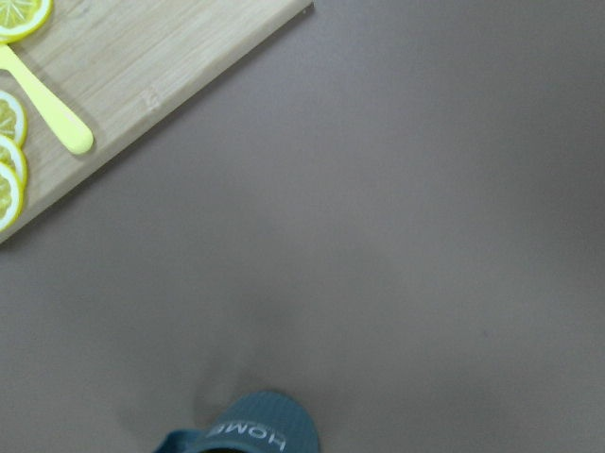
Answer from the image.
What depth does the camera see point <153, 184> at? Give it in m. 0.339m
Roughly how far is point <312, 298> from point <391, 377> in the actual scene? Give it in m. 0.079m
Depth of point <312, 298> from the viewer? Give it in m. 0.320m
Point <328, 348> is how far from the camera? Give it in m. 0.316m
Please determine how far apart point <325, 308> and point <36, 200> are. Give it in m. 0.233m
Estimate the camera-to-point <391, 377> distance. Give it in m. 0.309m
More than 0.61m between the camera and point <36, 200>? no
